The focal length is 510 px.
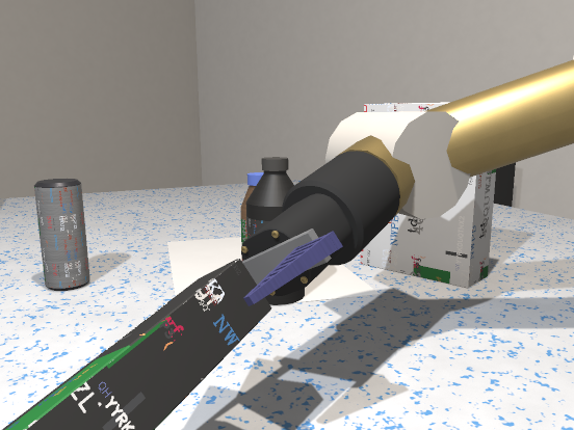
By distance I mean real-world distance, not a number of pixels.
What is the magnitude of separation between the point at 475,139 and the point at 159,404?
1.117 feet

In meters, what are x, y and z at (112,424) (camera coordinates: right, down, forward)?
(-0.075, 0.091, 0.221)

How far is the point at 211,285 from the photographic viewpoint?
0.952 ft

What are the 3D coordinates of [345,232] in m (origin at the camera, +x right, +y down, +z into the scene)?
(0.042, 0.012, 0.363)

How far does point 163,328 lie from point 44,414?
0.223 ft

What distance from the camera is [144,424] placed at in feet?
0.76

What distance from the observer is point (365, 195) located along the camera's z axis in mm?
378

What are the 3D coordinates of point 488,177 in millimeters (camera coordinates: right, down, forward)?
(247, -46, 633)

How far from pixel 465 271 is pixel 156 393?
1.579ft

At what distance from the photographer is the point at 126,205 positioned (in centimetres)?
122.5

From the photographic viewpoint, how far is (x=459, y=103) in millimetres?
463

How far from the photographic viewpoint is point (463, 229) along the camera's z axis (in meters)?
0.62

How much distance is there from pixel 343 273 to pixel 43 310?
369mm

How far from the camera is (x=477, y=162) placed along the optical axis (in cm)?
45.6

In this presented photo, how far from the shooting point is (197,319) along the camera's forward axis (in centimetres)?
27.4

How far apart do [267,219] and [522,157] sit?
25.8 cm

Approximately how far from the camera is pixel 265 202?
561mm
